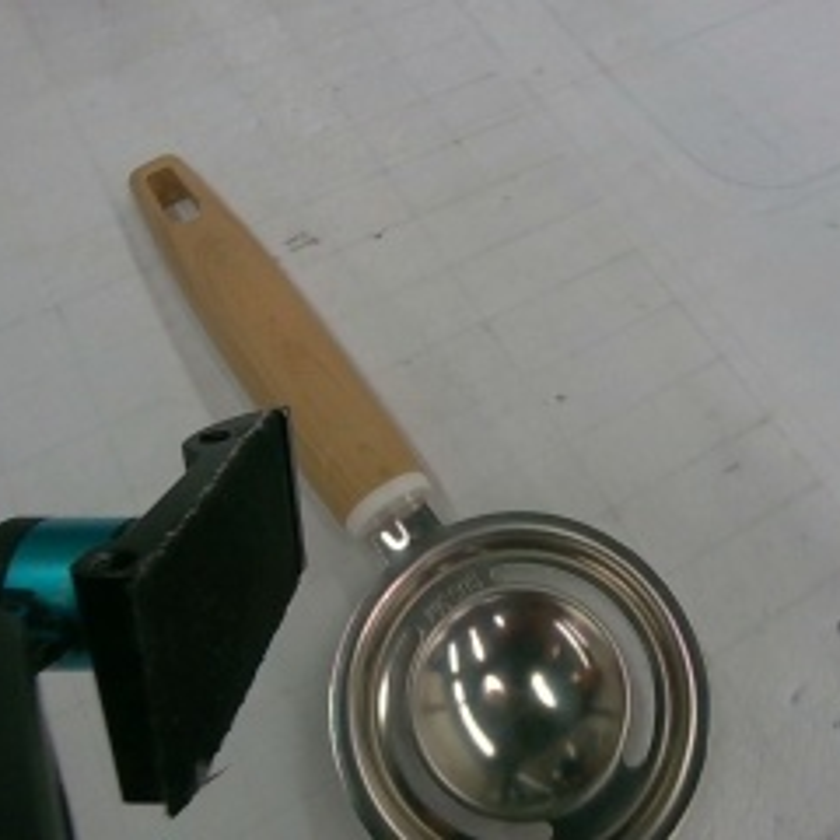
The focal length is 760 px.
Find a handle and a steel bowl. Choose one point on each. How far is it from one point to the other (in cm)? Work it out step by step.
Handle: at (274, 351), depth ≈ 17.1 cm
Steel bowl: at (519, 684), depth ≈ 15.0 cm
Difference across the image ≈ 8.7 cm
Depth difference = 17.1 - 15.0 = 2.1 cm
Straight-line distance = sqrt(difference across the image^2 + depth difference^2) = sqrt(8.7^2 + 2.1^2) = 8.9 cm
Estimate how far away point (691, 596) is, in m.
0.170
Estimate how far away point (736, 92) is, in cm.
23.8
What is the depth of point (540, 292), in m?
0.204
